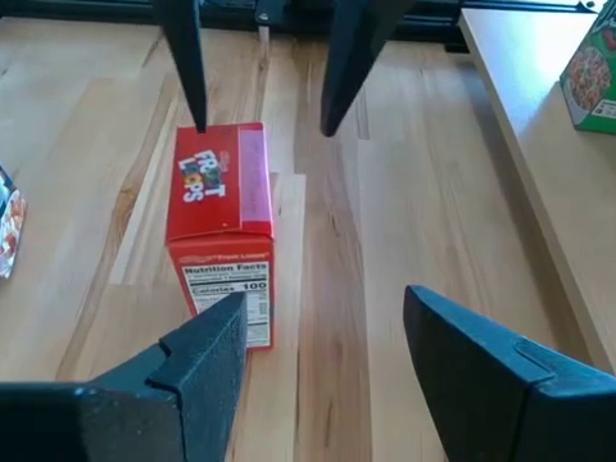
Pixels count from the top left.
Input: From where this photo was taken, how far away is pixel (x=571, y=144)? A rough figure will do.
Output: 32 cm.
Input: Estimate, in the real 3D scene, the distance from pixel (x=325, y=254) to pixel (x=571, y=144). A rough figure will do.
Output: 21 cm.
Input: what is distance of pixel (x=16, y=297) to the camera
A rough figure will do.
Output: 26 cm.
